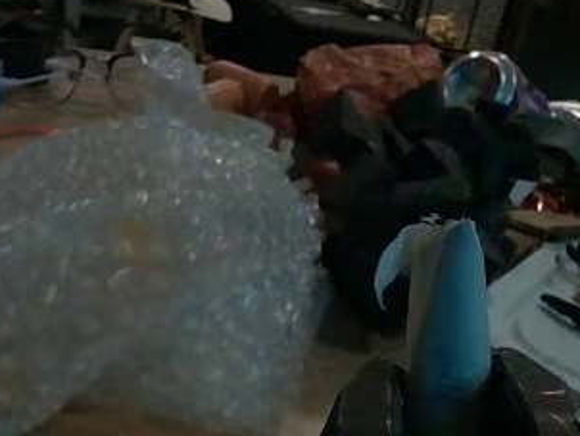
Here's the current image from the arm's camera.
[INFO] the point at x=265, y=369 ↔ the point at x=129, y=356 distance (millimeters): 46
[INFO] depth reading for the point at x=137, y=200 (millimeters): 253
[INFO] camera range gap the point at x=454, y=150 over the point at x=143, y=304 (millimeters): 197
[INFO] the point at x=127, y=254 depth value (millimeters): 242
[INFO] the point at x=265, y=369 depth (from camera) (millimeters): 250
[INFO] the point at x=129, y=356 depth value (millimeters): 225
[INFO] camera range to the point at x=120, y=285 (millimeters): 233
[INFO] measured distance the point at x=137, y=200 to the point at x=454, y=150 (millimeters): 227
